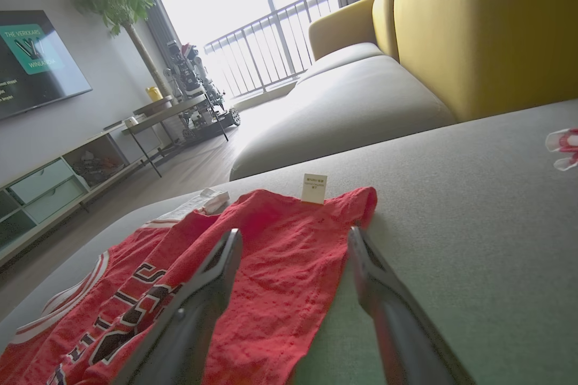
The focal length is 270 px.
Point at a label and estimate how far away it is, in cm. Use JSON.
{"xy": [314, 181], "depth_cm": 28.7}
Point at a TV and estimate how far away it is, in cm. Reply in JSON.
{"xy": [14, 72], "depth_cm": 178.8}
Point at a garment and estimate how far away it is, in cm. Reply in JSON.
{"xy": [98, 341], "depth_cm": 20.8}
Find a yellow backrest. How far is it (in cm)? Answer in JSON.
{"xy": [504, 55], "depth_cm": 40.9}
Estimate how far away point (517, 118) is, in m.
0.32
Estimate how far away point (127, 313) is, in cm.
22.3
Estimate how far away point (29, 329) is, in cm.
29.4
